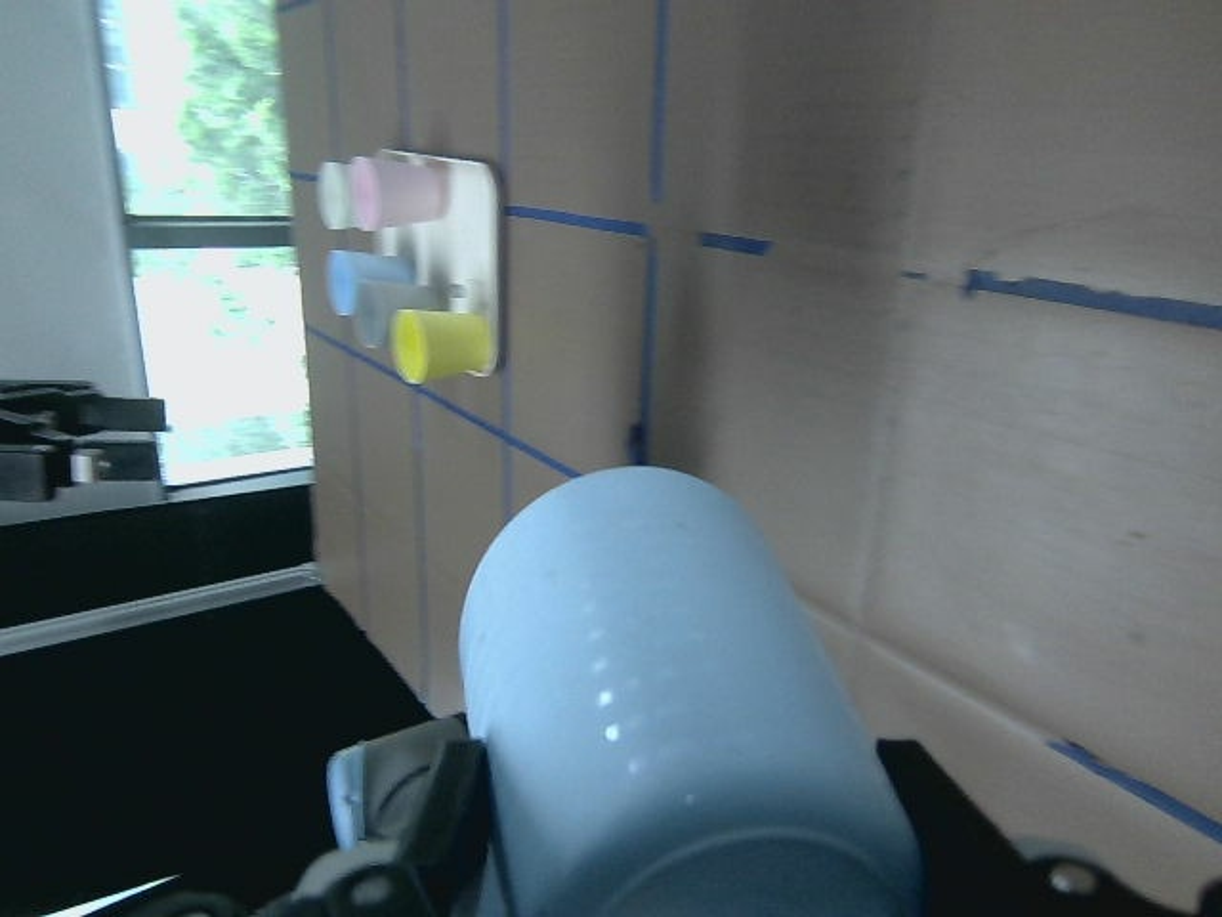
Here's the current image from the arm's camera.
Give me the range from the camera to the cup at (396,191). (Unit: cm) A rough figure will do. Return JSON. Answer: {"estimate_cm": 89}
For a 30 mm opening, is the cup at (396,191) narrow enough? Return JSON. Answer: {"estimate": false}
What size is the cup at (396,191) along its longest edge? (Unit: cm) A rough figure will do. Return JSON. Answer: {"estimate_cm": 10}
